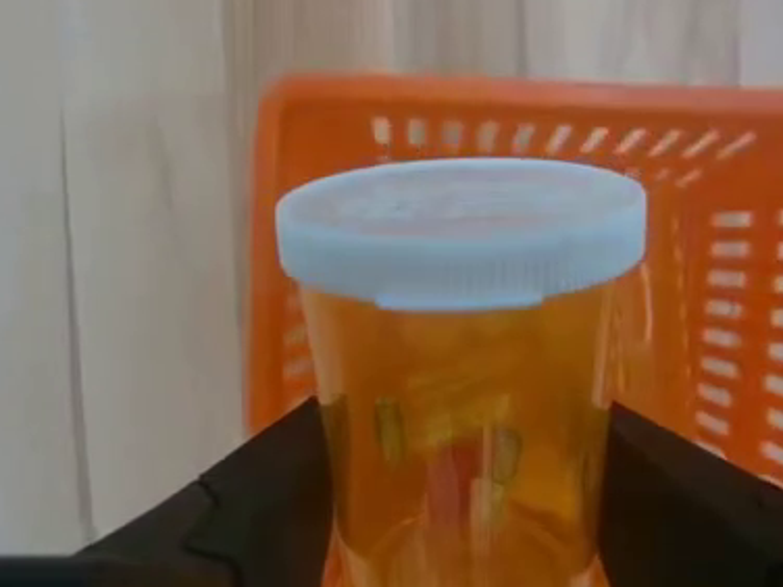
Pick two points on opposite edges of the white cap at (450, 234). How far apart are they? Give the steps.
Physical size ~ 4.1 cm
Endpoints: (278, 234), (646, 234)
Size in the image = 646 - 278 = 368 px
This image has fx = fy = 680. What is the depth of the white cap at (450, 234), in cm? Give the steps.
Depth = focal length * physical size / size in the image = 680 * 4.1 / 368 = 7.6 cm
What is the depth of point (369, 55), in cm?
17.3
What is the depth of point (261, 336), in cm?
12.6
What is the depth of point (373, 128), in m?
0.126
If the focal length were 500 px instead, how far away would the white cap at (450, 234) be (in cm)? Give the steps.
Depth = focal length * physical size / size in the image = 500 * 4.1 / 368 = 5.6 cm
